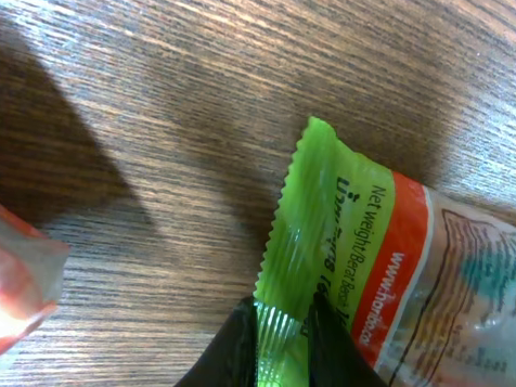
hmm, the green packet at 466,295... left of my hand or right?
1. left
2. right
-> 2.
